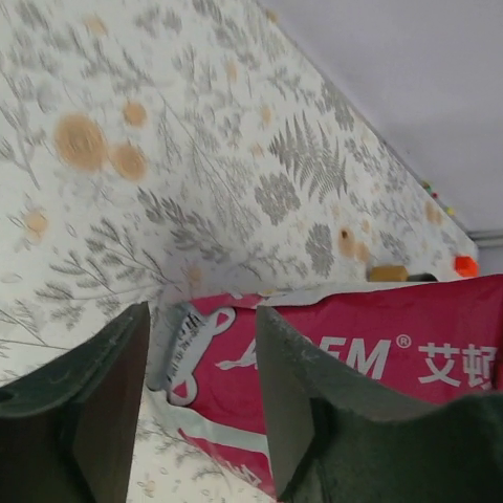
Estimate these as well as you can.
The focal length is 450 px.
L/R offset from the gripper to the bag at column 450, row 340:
right by 12.6 centimeters
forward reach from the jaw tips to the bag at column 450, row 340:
3.2 centimeters
